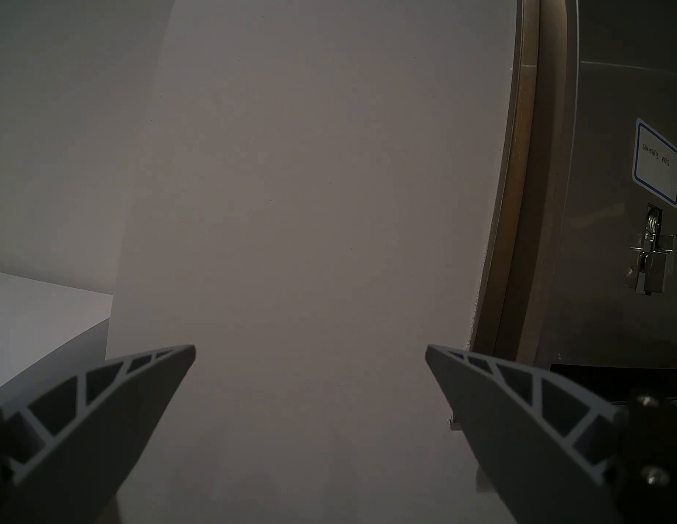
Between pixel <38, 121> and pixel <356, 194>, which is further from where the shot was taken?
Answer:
pixel <38, 121>
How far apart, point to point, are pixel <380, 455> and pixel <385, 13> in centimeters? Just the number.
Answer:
35.5
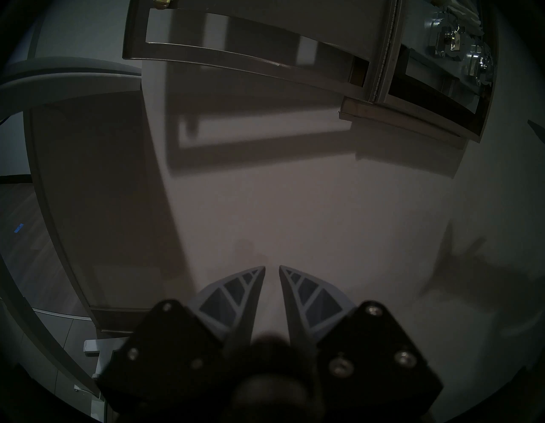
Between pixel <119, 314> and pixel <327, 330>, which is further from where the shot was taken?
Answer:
pixel <119, 314>
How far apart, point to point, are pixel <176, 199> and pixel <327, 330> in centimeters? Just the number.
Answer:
31.3
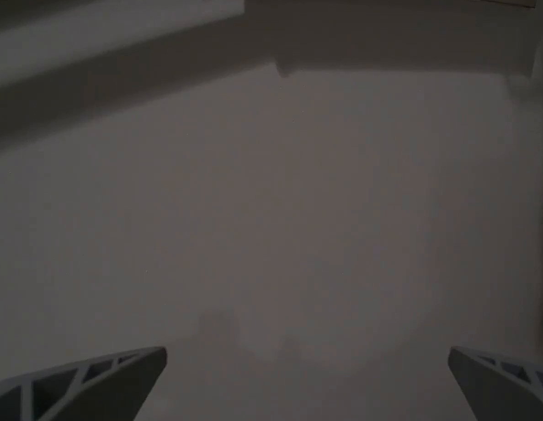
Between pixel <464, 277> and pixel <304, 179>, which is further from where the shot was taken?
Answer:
pixel <464, 277>
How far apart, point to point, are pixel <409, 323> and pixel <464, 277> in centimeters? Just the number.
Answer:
9.8
